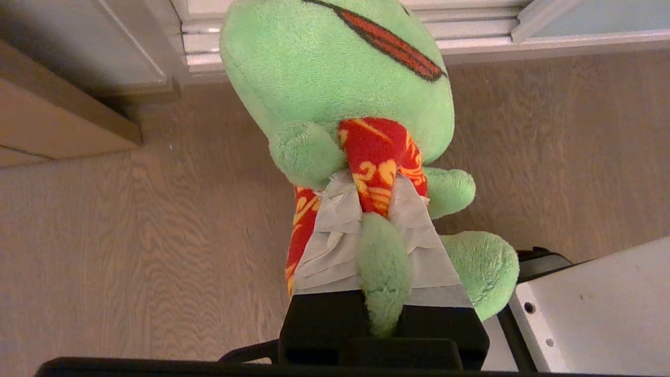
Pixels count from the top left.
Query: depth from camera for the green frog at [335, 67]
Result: The camera is 120 millimetres from the green frog at [335, 67].
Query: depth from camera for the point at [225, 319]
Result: The camera is 656 millimetres from the point at [225, 319].
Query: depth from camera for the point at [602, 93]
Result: The camera is 912 millimetres from the point at [602, 93].
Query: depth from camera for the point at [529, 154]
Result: The camera is 841 millimetres from the point at [529, 154].
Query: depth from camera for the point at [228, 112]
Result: The camera is 690 millimetres from the point at [228, 112].
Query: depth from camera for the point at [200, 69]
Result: The camera is 645 millimetres from the point at [200, 69].
